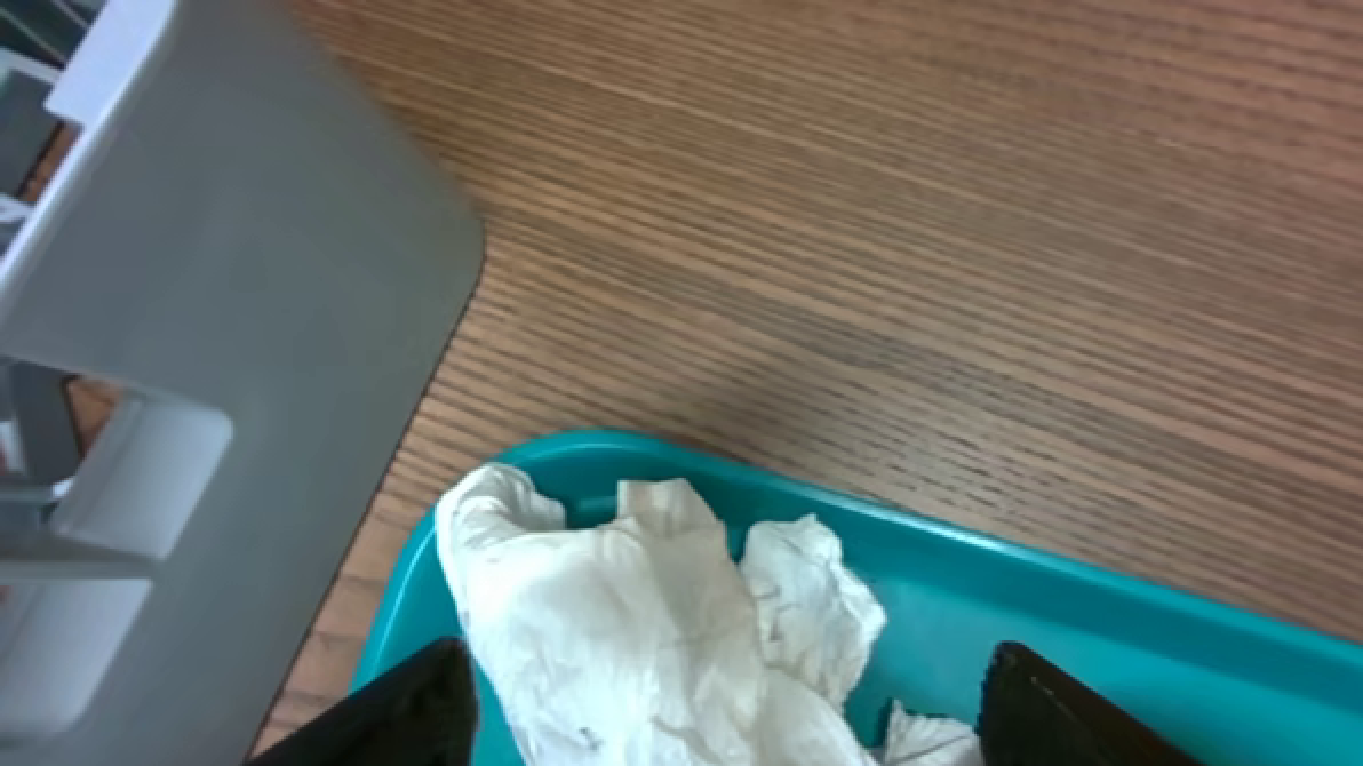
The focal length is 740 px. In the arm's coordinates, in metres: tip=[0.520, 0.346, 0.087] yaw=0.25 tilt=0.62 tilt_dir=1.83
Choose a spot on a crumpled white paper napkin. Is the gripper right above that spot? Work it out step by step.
Crumpled white paper napkin: pixel (664, 641)
Where the gripper would land: (727, 640)
Offset right in the picture: about -0.011 m
Offset up in the picture: about 0.000 m
Picture right, in the arm's axes = (cos(yaw), sin(yaw)) = (cos(0.25), sin(0.25)) = (0.969, 0.247)
Picture up, in the arm's axes = (-sin(yaw), cos(yaw)) = (-0.247, 0.969)
Move = offset right * picture right + offset up * picture up = -0.011 * (0.969, 0.247) + 0.000 * (-0.247, 0.969) = (-0.011, -0.003) m
Target = tip + move = (0.520, 0.346) + (-0.011, -0.003) = (0.509, 0.343) m
Distance to move = sqrt((-0.011)^2 + (-0.003)^2) = 0.011 m
Lined up (within 0.02 m)? 0.011 < 0.02, so yes
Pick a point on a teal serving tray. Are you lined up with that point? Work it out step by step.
Teal serving tray: pixel (1098, 600)
Where the gripper would land: (727, 640)
Offset right in the picture: about 0.084 m
Offset up in the picture: about 0.005 m
Picture right, in the arm's axes = (cos(yaw), sin(yaw)) = (cos(0.25), sin(0.25)) = (0.969, 0.247)
Picture up, in the arm's axes = (-sin(yaw), cos(yaw)) = (-0.247, 0.969)
Move = offset right * picture right + offset up * picture up = 0.084 * (0.969, 0.247) + 0.005 * (-0.247, 0.969) = (0.080, 0.026) m
Target = tip + move = (0.520, 0.346) + (0.080, 0.026) = (0.600, 0.372) m
Distance to move = sqrt(0.080^2 + 0.026^2) = 0.084 m
Lined up (within 0.02 m)? 0.084 >= 0.02, so no
